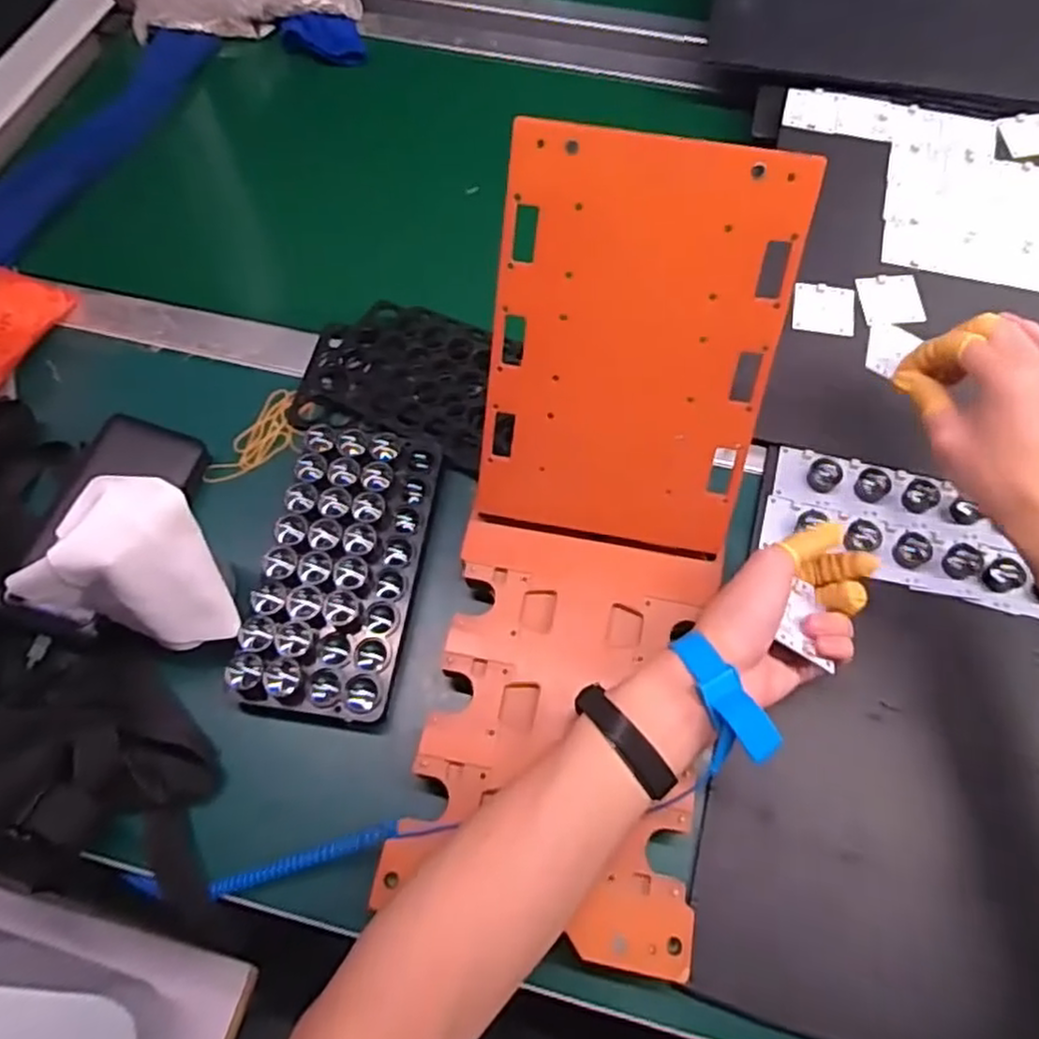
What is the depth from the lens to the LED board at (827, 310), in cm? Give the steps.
Opposite edges: (791, 310), (854, 310)
True size across the view: about 5.2 cm
Apparent size = 854 - 791 = 63 px
Focal length: about 710 px
Distance from the camera = focal length * true size / apparent size = 710 * 5.2 / 63 = 58.6 cm
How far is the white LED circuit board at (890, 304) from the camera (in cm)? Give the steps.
Opposite edges: (857, 299), (921, 299)
True size across the view: about 5.3 cm
Apparent size = 921 - 857 = 64 px
Distance from the camera = focal length * true size / apparent size = 710 * 5.3 / 64 = 58.8 cm
